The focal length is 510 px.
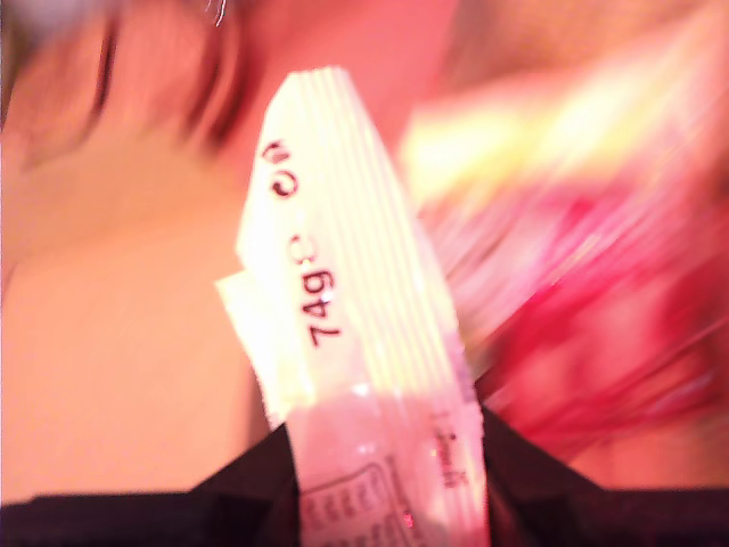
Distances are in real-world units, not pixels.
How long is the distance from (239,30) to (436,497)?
0.432 m

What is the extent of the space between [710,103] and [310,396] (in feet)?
0.715

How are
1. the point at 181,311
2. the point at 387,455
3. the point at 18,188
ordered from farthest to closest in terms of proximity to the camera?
the point at 18,188 → the point at 181,311 → the point at 387,455

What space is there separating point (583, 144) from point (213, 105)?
26.3cm

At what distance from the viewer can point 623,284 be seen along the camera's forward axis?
0.221 metres

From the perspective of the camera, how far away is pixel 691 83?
209 mm

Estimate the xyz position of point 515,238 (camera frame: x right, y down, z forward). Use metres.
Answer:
(0.062, -0.018, 0.224)

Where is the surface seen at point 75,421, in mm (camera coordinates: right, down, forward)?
(-150, 71, 261)

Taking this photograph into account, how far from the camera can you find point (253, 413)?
22.7cm

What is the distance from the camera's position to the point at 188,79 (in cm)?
36.6

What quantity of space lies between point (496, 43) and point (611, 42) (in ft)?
0.421

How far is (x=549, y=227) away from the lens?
22.4cm

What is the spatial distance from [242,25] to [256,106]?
0.090 meters

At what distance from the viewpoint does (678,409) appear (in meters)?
0.227

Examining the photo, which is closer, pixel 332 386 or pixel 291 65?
pixel 332 386

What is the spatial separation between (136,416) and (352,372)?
0.213 meters

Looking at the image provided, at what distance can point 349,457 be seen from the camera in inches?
2.89

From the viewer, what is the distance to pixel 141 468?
23.7 centimetres

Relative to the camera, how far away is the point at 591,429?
233 millimetres

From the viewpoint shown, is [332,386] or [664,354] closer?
[332,386]

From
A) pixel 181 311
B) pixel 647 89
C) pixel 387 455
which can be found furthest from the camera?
pixel 181 311

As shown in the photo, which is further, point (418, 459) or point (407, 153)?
point (407, 153)

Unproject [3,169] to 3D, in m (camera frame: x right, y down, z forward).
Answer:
(-0.268, -0.080, 0.375)
